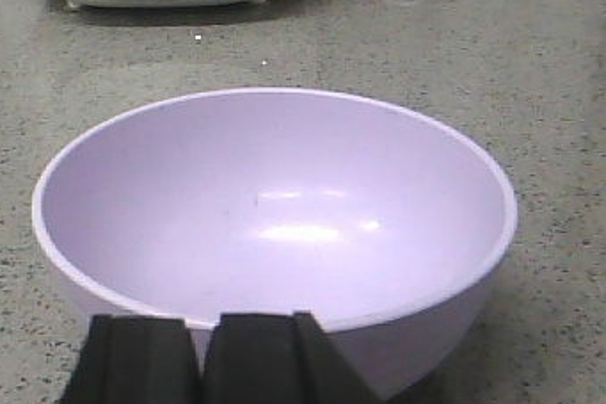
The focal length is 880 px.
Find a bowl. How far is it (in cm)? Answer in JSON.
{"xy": [349, 209], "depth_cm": 29.6}
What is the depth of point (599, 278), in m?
0.30
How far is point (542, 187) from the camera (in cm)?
35.8
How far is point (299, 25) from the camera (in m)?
0.54
